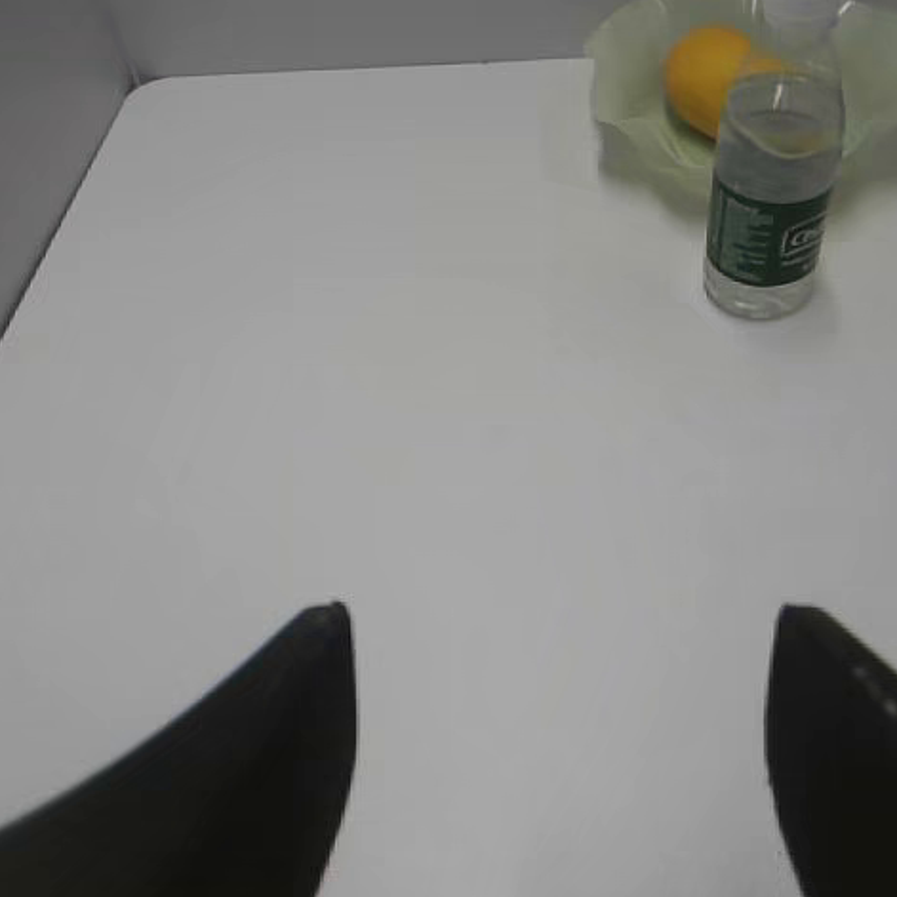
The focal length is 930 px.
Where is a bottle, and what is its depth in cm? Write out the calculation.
Pixel: (785, 117)
Endpoints: (716, 150), (839, 163)
Apparent span = sqrt((839 - 716)**2 + (163 - 150)**2) = 124 px
Real span ~ 5.7 cm
Depth = focal length * real span / apparent span = 930 * 5.7 / 124 = 42.8 cm
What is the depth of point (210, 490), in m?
0.444
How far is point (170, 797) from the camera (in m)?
0.076
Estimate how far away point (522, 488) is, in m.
0.434
